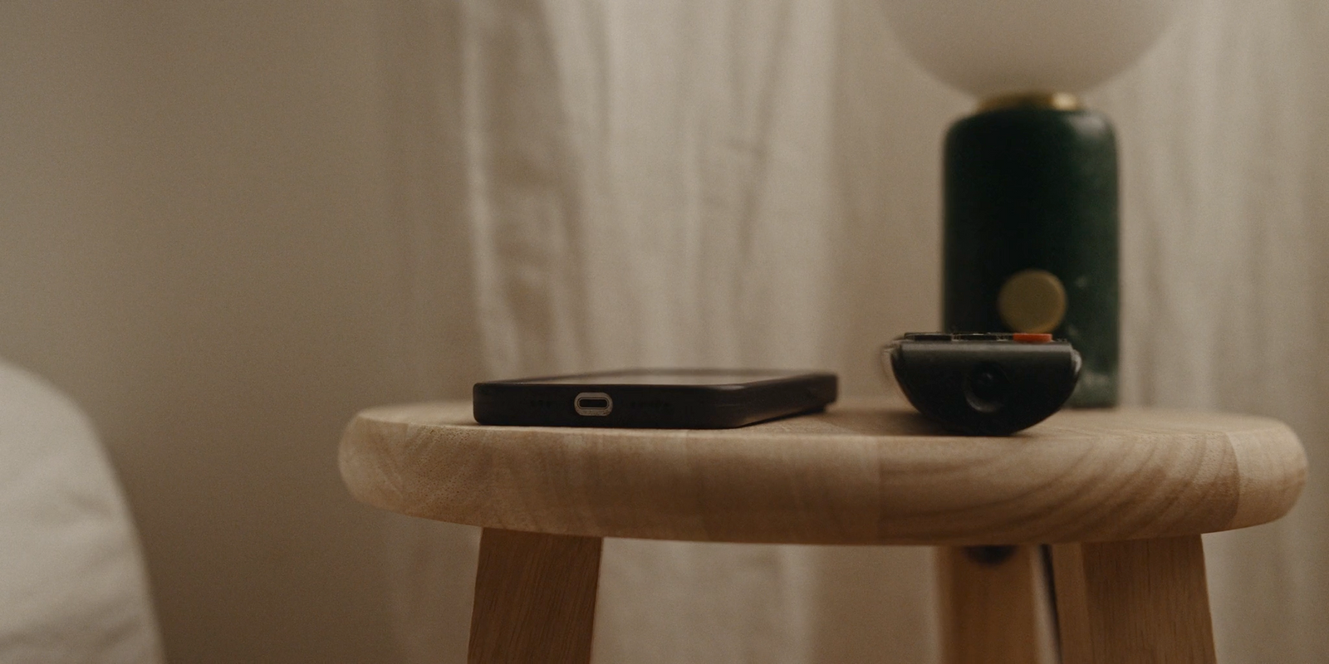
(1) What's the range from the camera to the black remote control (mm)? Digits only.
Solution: 312
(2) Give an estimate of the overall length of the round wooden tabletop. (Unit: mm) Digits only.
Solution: 251
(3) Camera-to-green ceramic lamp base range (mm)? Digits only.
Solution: 490
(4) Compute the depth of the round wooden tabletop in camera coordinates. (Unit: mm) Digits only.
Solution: 287
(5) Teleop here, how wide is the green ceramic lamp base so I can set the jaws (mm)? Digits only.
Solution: 76
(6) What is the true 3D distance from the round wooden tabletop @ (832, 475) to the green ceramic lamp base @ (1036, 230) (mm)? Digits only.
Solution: 249
